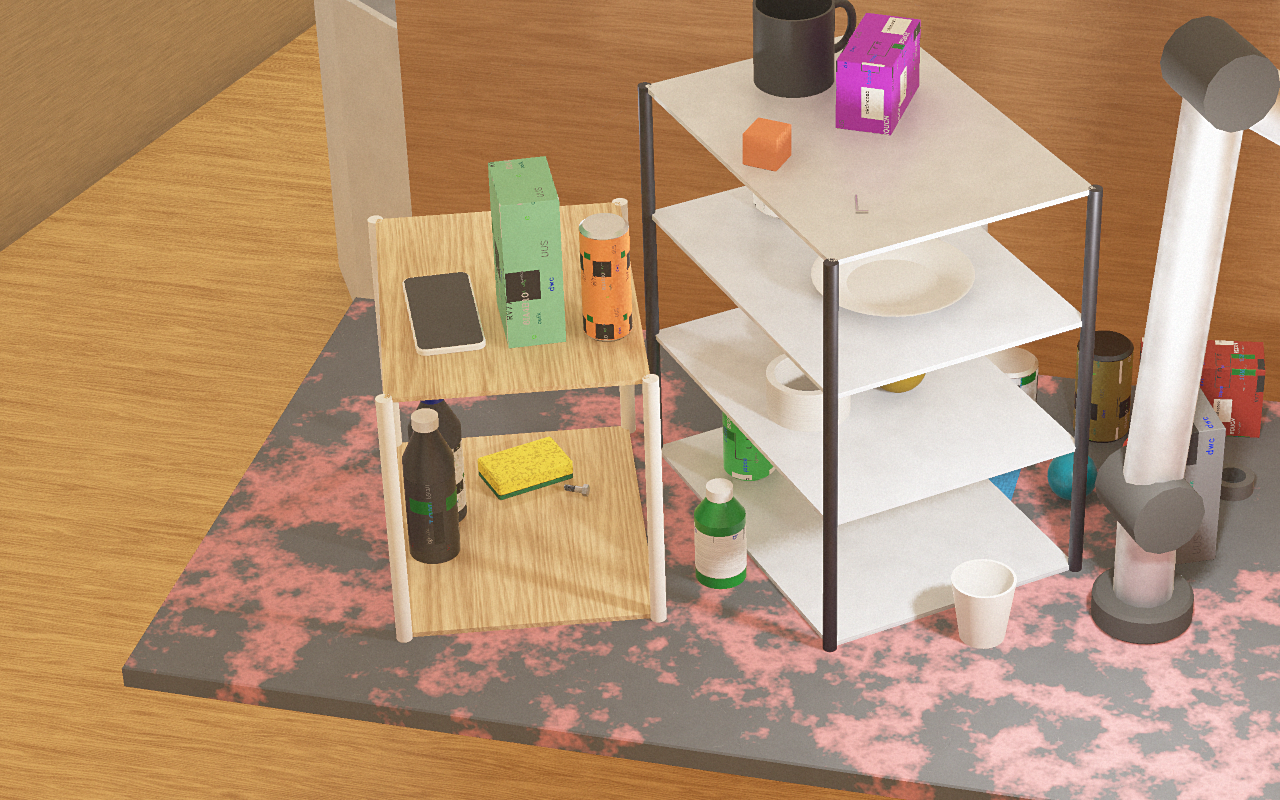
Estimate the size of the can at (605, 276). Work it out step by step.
True size ≈ 14.1 cm
Edge pixels: (603, 213), (608, 341)
Size in the image = √((608 - 603)² + (341 - 213)²) = 128 px
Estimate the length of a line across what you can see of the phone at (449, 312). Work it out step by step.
True size ≈ 7.4 cm
Edge pixels: (410, 320), (476, 307)
Size in the image = √((476 - 410)² + (320 - 307)²) = 67 px
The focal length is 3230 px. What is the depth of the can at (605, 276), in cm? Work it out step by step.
Depth = focal length × true size / size in the image = 3230 × 14.1 / 128 = 355.8 cm
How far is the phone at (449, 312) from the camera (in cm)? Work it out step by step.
Depth = focal length × true size / size in the image = 3230 × 7.4 / 67 = 356.7 cm
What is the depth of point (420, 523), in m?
3.64
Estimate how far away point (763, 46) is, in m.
3.53
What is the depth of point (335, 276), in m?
5.74
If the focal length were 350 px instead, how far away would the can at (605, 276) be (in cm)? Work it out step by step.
Depth = focal length × true size / size in the image = 350 × 14.1 / 128 = 38.6 cm
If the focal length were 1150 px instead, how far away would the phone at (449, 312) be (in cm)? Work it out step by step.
Depth = focal length × true size / size in the image = 1150 × 7.4 / 67 = 127.0 cm
